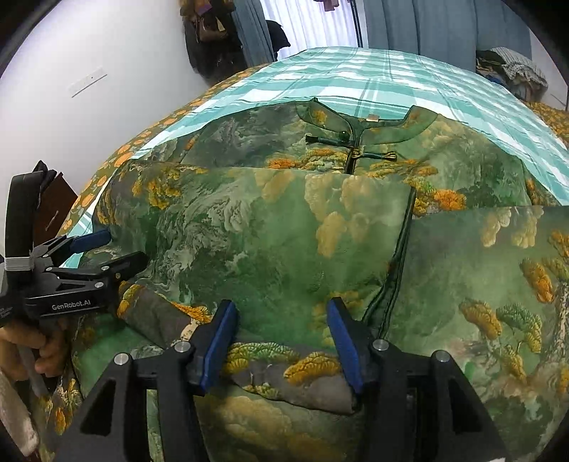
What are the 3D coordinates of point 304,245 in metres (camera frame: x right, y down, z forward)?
(0.012, 0.000, 0.109)

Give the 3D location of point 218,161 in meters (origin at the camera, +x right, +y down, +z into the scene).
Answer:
(-0.063, -0.085, 0.203)

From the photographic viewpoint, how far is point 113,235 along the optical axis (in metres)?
0.19

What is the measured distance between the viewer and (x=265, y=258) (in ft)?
0.38

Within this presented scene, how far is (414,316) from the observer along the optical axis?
8.3cm

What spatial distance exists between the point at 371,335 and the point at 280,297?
0.05 meters

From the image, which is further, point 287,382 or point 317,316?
point 317,316

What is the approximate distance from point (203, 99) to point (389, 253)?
2.219 feet

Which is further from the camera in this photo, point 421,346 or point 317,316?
point 317,316

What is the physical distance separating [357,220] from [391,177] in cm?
6.6

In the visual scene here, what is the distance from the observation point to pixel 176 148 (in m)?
0.24

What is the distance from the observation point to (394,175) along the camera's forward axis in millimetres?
137

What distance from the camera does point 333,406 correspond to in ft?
0.20

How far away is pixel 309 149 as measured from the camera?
0.17 metres

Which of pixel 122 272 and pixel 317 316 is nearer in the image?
pixel 317 316

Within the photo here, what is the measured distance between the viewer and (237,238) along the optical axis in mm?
124

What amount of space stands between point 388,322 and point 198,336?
0.08 meters

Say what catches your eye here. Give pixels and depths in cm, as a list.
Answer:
- teal plaid bedcover (391, 78): 37.9 cm
